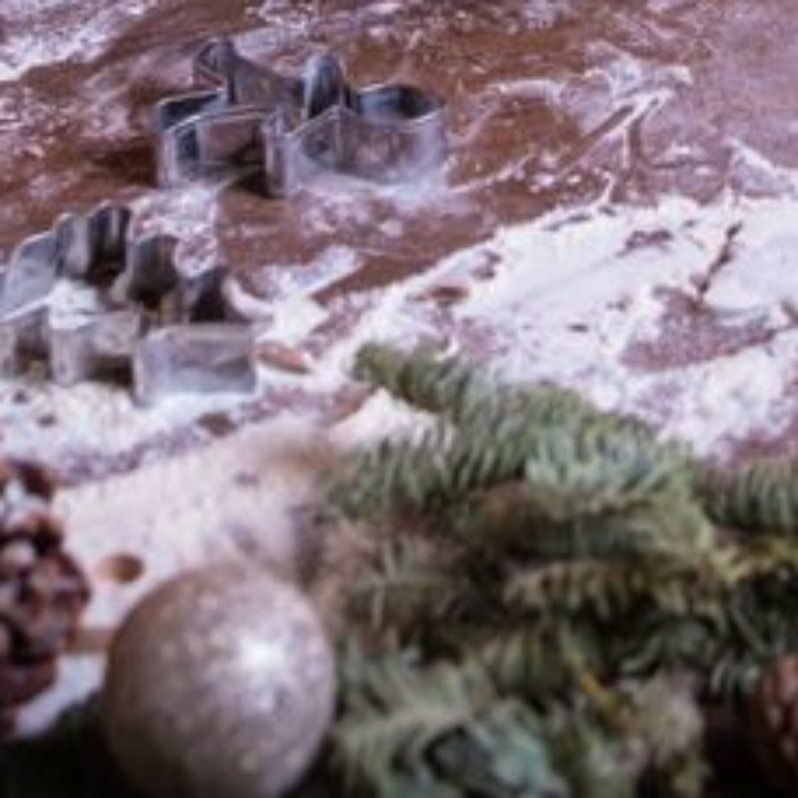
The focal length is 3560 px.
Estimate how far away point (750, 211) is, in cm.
126.8
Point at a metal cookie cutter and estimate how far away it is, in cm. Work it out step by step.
Location: (295, 124)
Opposite edges: (155, 120), (442, 131)
Span in pixels = √((442 - 155)² + (131 - 120)²) = 287 px
Real span ≈ 10.5 cm
Depth = focal length × real span / span in pixels = 3560 × 10.5 / 287 = 130.2 cm
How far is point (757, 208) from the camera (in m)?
1.271
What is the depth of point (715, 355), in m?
1.182
